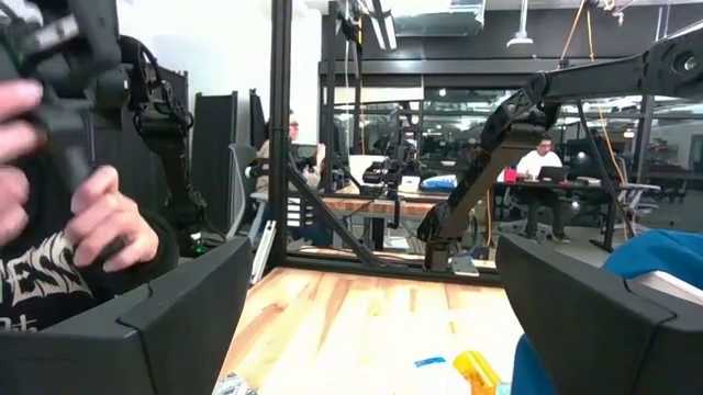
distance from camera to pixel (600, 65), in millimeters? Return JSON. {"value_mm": 396}
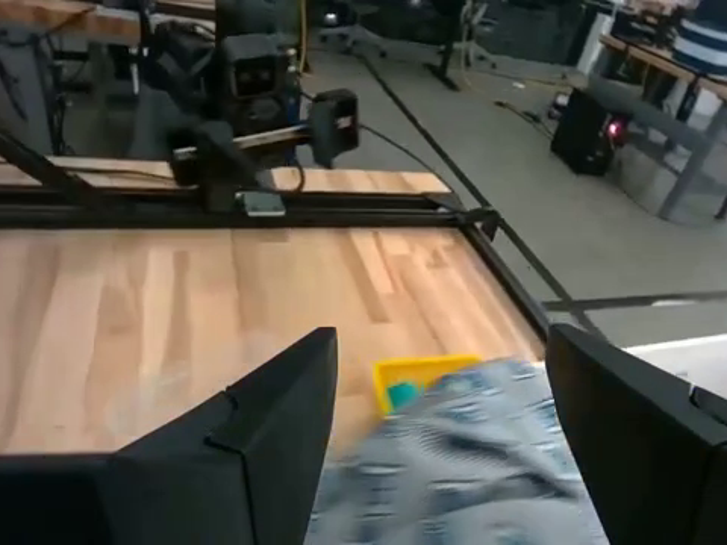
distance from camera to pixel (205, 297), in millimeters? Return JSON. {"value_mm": 566}
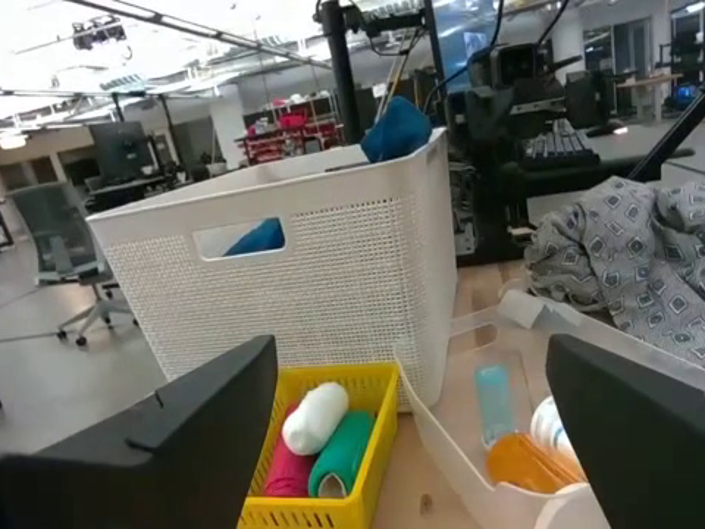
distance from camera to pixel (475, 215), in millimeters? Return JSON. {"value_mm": 722}
